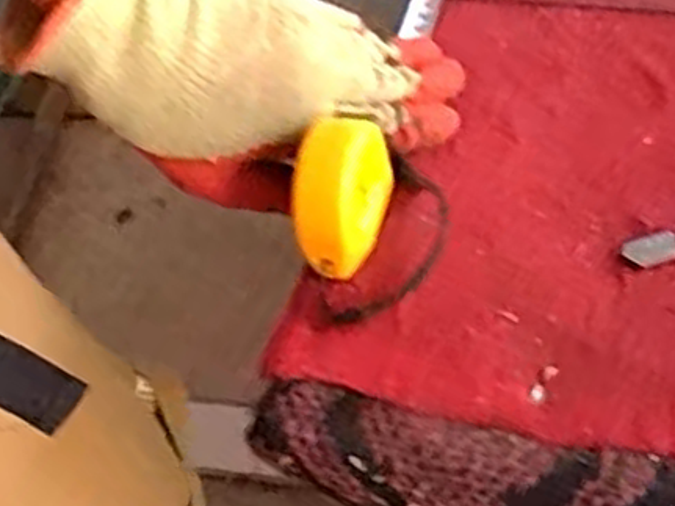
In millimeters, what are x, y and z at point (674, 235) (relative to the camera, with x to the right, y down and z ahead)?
(160, -8, 485)

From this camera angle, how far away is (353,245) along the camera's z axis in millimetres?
483

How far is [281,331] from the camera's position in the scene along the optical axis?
0.492 metres

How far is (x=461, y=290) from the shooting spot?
1.610 feet

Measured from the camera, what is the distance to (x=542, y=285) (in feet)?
1.596

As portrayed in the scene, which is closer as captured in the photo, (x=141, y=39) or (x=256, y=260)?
(x=141, y=39)

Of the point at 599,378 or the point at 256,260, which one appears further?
the point at 256,260

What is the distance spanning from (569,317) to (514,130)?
0.122 m

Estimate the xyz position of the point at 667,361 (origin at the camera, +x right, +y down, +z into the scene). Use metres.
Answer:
(0.148, 0.048, 0.452)

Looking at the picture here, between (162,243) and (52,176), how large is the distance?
0.770ft

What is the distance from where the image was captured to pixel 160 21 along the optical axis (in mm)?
500

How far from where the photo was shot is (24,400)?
50.3cm

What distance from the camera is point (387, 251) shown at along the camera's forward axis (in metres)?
0.513

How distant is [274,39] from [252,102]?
0.105 ft

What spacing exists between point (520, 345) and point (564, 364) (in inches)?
0.87

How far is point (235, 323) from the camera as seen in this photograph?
1762 mm

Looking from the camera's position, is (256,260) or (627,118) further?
(256,260)

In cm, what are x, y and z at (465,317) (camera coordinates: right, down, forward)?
(6.1, 3.0, 48.1)

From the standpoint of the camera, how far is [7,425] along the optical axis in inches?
24.93

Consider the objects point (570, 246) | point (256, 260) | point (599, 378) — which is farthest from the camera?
point (256, 260)

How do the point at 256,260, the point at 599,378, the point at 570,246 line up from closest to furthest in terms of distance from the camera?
the point at 599,378
the point at 570,246
the point at 256,260

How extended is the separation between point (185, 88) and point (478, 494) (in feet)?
0.760

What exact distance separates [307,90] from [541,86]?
0.138 meters
